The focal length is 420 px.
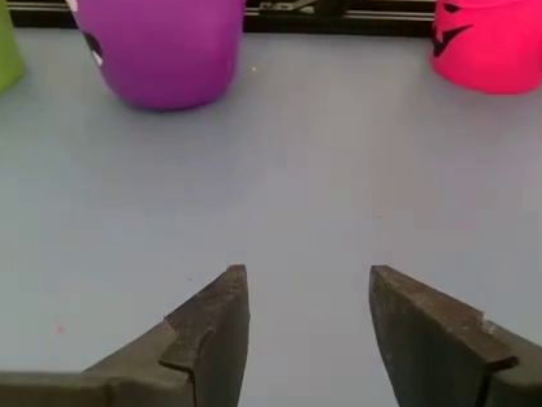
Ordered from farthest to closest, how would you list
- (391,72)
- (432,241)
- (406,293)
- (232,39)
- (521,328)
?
1. (391,72)
2. (232,39)
3. (432,241)
4. (521,328)
5. (406,293)

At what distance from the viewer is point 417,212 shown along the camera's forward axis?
0.28 metres

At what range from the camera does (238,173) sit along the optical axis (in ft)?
1.00

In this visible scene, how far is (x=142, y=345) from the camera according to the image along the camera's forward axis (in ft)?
0.22

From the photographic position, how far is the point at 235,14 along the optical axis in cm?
31.8

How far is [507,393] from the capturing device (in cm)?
5.3

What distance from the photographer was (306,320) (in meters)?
0.22

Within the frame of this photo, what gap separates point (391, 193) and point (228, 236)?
118 mm

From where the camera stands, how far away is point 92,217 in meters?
0.27

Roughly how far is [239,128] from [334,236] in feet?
0.43

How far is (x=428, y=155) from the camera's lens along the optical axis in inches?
12.71

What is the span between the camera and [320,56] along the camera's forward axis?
1.416ft

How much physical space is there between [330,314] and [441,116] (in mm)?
219

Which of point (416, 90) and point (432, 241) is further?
point (416, 90)

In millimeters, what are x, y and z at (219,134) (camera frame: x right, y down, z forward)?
(-41, -54, 337)

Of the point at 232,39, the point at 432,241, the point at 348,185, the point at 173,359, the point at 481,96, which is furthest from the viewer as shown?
the point at 481,96

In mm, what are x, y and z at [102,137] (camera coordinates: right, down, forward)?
(-133, -52, 334)

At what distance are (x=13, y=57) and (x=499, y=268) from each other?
0.43m

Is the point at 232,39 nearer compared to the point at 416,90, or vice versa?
the point at 232,39

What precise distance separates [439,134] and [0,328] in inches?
12.88

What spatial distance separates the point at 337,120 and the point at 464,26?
137 millimetres

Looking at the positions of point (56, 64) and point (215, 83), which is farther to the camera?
point (56, 64)

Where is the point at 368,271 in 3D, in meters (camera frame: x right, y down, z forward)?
(0.057, 0.040, 0.246)
